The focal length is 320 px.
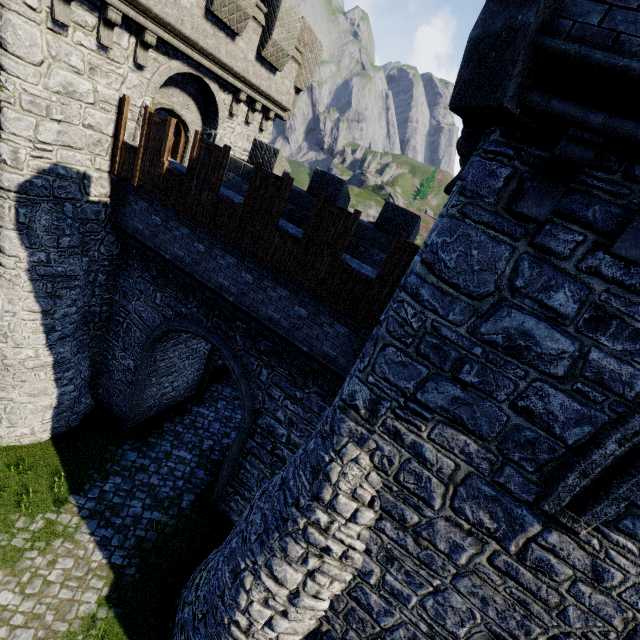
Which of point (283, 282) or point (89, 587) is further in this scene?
point (89, 587)

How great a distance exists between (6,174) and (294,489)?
1046 centimetres

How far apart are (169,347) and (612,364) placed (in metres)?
13.6

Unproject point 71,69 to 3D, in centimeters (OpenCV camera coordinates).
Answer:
(-626, -631, 806)

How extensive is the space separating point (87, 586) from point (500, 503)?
11568 millimetres

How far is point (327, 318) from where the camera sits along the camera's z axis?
8164 mm

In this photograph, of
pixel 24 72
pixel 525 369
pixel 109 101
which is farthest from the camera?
pixel 109 101

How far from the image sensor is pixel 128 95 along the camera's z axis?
941 cm

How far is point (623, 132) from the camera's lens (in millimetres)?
2893

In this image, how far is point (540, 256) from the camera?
3695 millimetres

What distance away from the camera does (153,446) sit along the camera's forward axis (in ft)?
44.9

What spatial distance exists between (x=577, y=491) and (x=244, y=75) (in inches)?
579

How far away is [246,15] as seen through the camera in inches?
397

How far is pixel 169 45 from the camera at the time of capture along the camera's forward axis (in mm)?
9477

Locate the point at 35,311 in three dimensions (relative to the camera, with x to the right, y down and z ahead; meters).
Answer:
(-8.96, -0.27, 10.08)

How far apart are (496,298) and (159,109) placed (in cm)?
1271

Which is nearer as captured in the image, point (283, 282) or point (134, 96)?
point (283, 282)

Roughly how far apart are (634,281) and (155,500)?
14.6 m

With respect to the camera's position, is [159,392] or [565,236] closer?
[565,236]

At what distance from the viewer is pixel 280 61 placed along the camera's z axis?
12.3 meters

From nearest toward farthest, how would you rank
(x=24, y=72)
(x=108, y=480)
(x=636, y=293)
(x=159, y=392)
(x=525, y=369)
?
1. (x=636, y=293)
2. (x=525, y=369)
3. (x=24, y=72)
4. (x=108, y=480)
5. (x=159, y=392)

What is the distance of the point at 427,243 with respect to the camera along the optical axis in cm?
437

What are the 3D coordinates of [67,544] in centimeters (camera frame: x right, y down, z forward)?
(-776, 690, 984)
